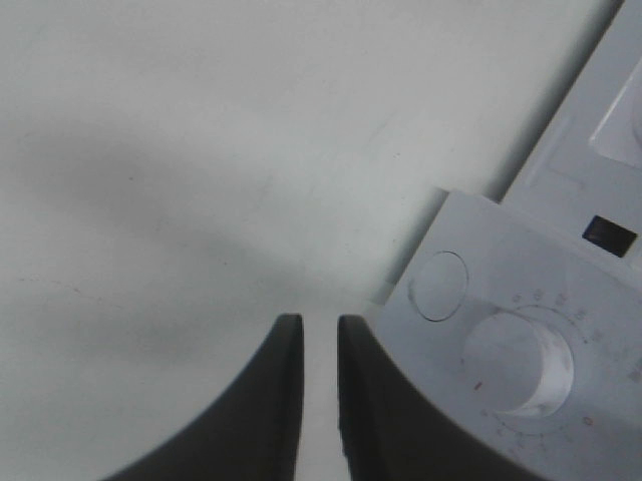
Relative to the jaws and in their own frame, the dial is 7.1 centimetres right, 4.1 centimetres down and 4.8 centimetres forward.
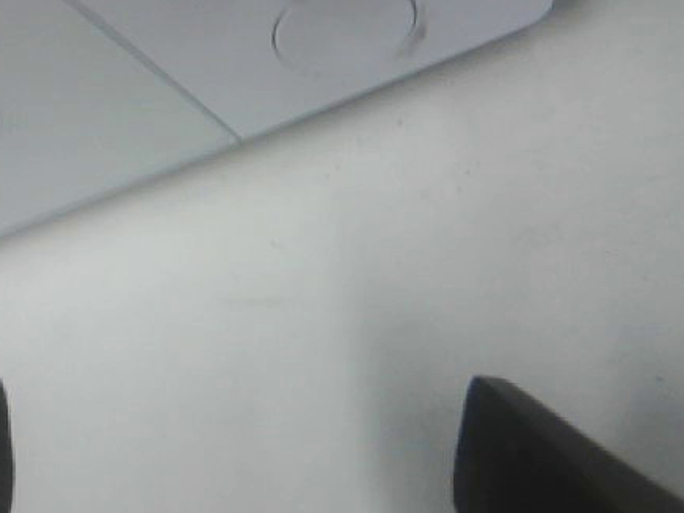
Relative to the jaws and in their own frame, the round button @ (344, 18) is 2.9 centimetres right, 5.3 centimetres up and 8.7 centimetres forward.
